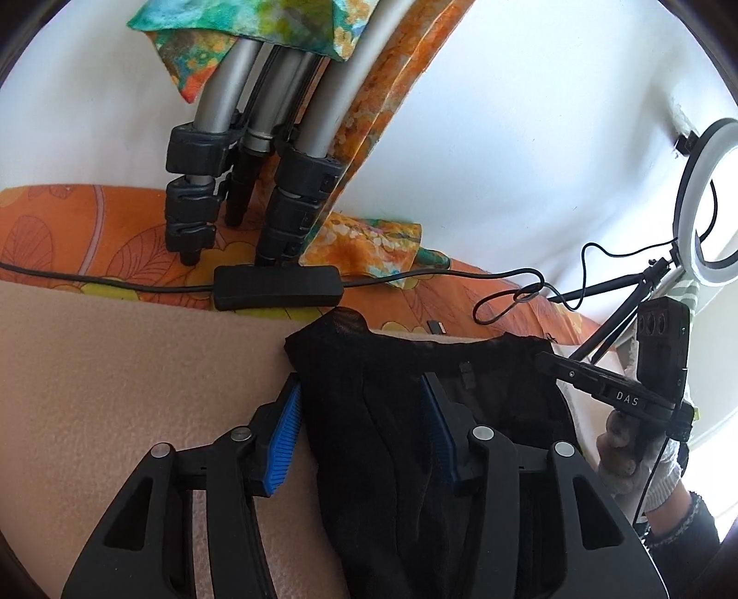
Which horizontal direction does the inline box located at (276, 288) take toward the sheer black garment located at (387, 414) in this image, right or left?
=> right
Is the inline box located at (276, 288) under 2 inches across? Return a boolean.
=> true
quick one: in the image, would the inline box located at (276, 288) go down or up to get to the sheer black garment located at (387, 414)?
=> down
